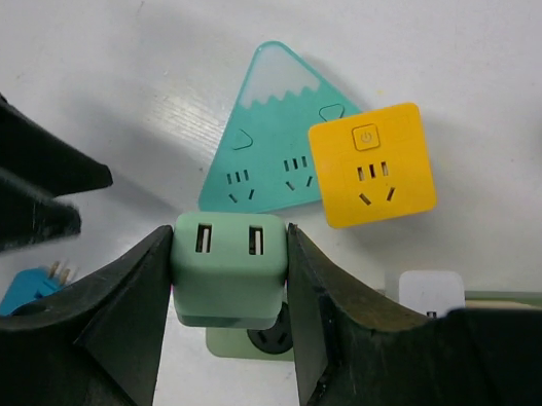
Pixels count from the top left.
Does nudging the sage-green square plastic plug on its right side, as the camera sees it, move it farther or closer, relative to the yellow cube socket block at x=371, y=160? farther
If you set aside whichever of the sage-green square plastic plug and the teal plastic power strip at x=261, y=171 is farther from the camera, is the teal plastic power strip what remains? no
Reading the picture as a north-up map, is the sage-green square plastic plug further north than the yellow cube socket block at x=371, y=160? no
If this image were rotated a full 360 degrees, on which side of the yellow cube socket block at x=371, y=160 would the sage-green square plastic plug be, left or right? left
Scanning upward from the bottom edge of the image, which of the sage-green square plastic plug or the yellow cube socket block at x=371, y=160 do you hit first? the sage-green square plastic plug
